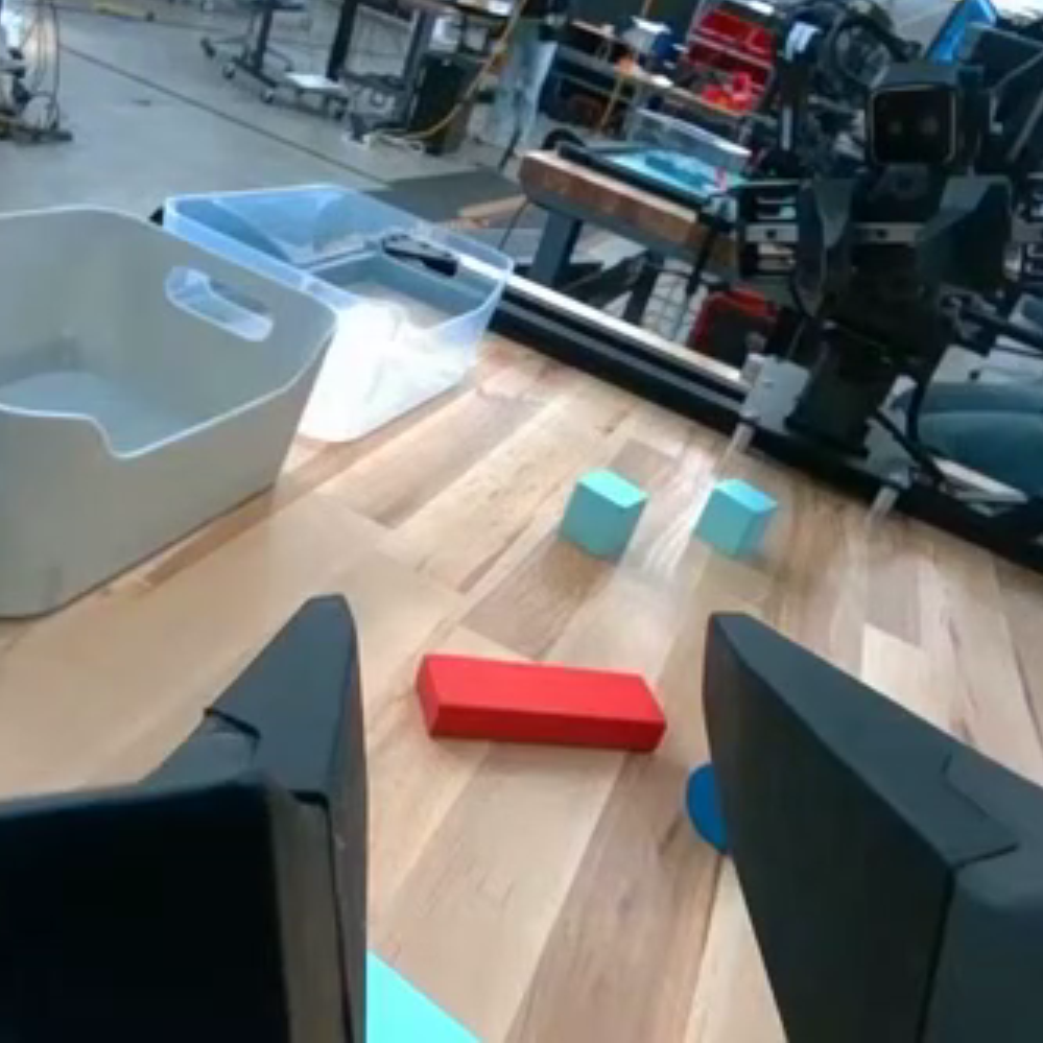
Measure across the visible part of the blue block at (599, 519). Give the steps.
Physical size: about 3.9 cm
Opposite edges: (586, 547), (621, 477)
Apparent size = sqrt((621 - 586)^2 + (547 - 477)^2) = 78 px
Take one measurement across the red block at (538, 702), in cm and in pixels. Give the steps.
Physical size: about 9.2 cm
Opposite edges: (417, 694), (663, 711)
Apparent size = sqrt((663 - 417)^2 + (711 - 694)^2) = 247 px
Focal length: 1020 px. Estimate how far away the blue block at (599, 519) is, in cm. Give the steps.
Distance from the camera = focal length * physical size / apparent size = 1020 * 3.9 / 78 = 51.0 cm
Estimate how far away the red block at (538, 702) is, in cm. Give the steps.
Distance from the camera = focal length * physical size / apparent size = 1020 * 9.2 / 247 = 38.0 cm
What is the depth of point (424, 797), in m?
0.316
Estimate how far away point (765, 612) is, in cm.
50.8
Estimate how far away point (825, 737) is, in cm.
7.4
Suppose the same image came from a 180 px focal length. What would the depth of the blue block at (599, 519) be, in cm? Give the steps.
Distance from the camera = focal length * physical size / apparent size = 180 * 3.9 / 78 = 9.0 cm
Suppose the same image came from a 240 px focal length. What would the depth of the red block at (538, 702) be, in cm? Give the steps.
Distance from the camera = focal length * physical size / apparent size = 240 * 9.2 / 247 = 8.9 cm
